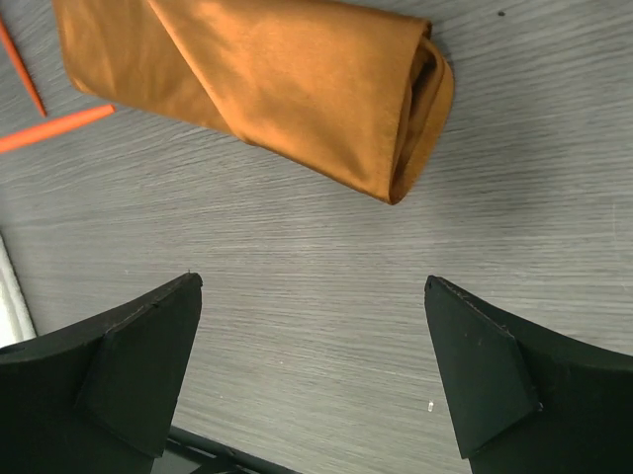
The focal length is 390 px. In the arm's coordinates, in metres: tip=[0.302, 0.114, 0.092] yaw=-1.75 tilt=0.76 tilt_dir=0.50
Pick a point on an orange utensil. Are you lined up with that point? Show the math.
Orange utensil: at (21, 64)
Where the gripper would land if lowered straight down: (386, 233)
Error right in the image: about -0.341 m
Error up in the image: about 0.104 m
Image right, in the arm's axes = (cos(yaw), sin(yaw)) = (cos(-1.75), sin(-1.75)) = (-0.178, -0.984)
Image up, in the arm's axes = (-sin(yaw), cos(yaw)) = (0.984, -0.178)
Move = error right * image right + error up * image up = -0.341 * (-0.178, -0.984) + 0.104 * (0.984, -0.178) = (0.163, 0.317) m
Goal = tip + move = (0.302, 0.114) + (0.163, 0.317) = (0.465, 0.431) m
Length of the move = sqrt(0.163^2 + 0.317^2) = 0.356 m
Lined up (within 0.02 m)? 0.356 >= 0.02, so no
